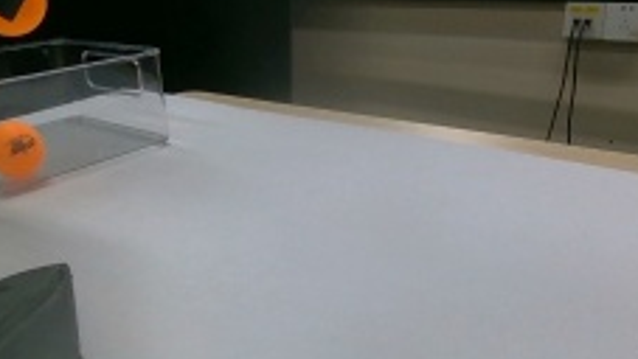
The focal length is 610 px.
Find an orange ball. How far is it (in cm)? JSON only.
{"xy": [12, 144], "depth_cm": 40.5}
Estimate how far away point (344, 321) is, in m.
0.26
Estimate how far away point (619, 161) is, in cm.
48.1
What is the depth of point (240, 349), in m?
0.25
